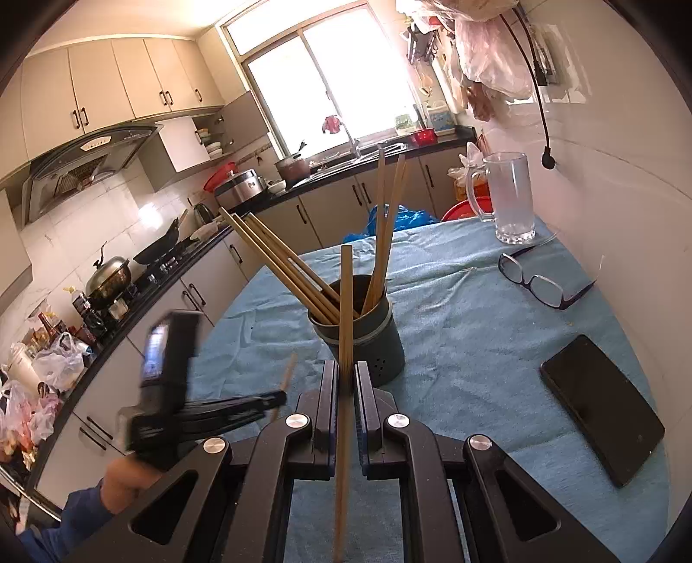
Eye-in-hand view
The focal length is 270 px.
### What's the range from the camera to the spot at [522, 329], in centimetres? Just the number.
25.6

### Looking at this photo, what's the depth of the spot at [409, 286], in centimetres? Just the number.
40.7

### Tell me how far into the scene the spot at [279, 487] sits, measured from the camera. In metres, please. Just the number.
0.049

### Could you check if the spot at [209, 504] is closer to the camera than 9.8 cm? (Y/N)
Y

